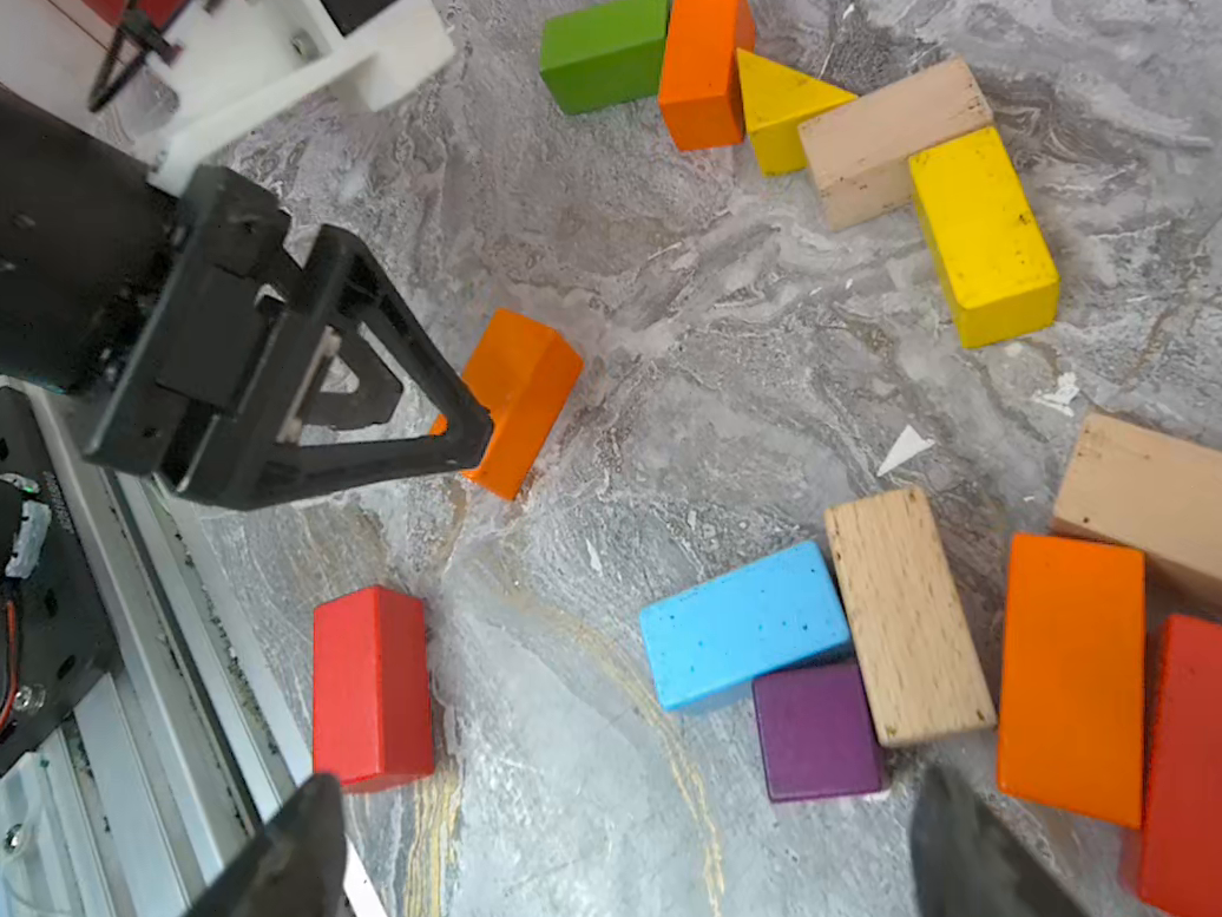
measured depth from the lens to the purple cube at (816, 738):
20.9 cm.
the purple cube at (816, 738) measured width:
2.9 cm.
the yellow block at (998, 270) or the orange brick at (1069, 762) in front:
The orange brick.
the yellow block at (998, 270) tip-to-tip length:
6.4 cm.
